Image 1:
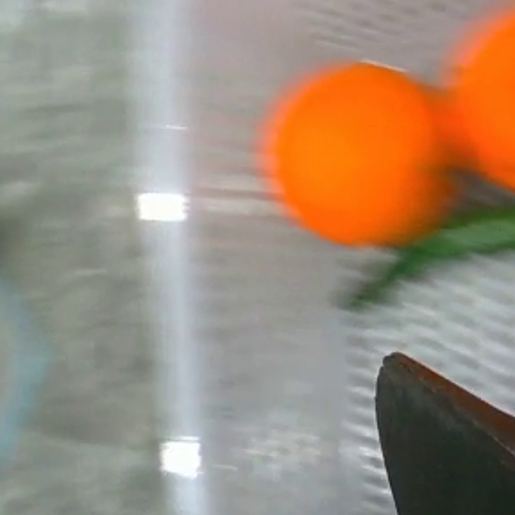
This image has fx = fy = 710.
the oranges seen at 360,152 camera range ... 10.6 in
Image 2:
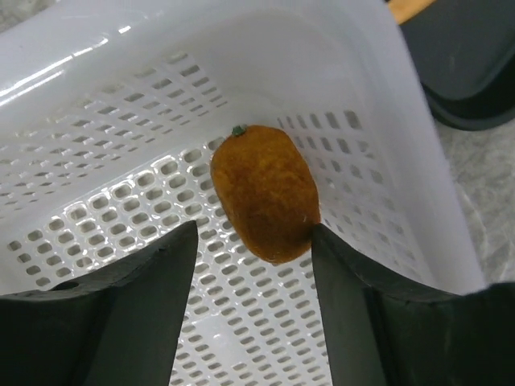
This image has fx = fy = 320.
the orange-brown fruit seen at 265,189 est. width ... 1.7 in
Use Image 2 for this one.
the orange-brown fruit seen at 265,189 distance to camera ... 5.3 in
